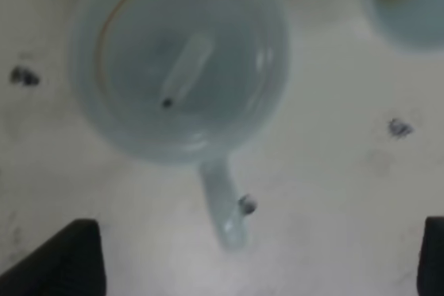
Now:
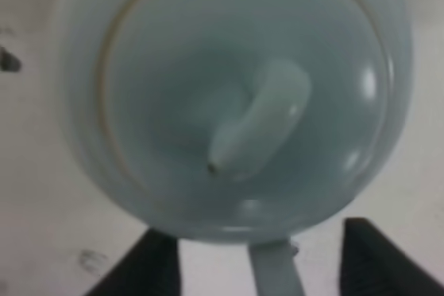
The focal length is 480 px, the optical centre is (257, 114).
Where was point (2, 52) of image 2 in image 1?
[24, 72]
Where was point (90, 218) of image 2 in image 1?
[97, 192]
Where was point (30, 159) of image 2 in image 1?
[49, 150]
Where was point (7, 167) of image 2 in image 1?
[32, 157]
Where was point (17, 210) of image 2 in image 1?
[41, 191]
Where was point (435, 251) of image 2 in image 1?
[365, 197]
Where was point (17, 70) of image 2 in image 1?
[36, 84]
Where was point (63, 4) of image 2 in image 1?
[65, 33]
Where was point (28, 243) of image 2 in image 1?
[51, 217]
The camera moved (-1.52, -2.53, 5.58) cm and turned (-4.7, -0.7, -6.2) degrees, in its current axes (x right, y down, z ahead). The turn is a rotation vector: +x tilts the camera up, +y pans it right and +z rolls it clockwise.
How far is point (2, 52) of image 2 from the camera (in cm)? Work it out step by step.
Same point in image 1: (24, 72)
Lens distortion: small
Corrected for the turn = (24, 72) rotated by (4.7, 0.7, 6.2) degrees = (36, 7)
Parallax in y = 7 - 52 = -45 px
Pixels from centre = 7 - 114 = -107 px
Depth = (focal length * move down - pixels from centre * move ahead) / parallax = (480 * (-2.53) - (-107) * 5.58) / (-45) = (-1214.4 - (-597.06)) / (-45) = -617.34 / (-45) = 13.7 cm
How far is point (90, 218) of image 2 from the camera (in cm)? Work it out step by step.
Same point in image 1: (97, 192)
Lens distortion: small
Corrected for the turn = (97, 192) rotated by (4.7, 0.7, 6.2) degrees = (100, 135)
Parallax in y = 135 - 218 = -83 px
Pixels from centre = 135 - 114 = 21 px
Depth = (focal length * move down - pixels from centre * move ahead) / parallax = (480 * (-2.53) - 21 * 5.58) / (-83) = (-1214.4 - 117.18) / (-83) = -1331.58 / (-83) = 16.0 cm
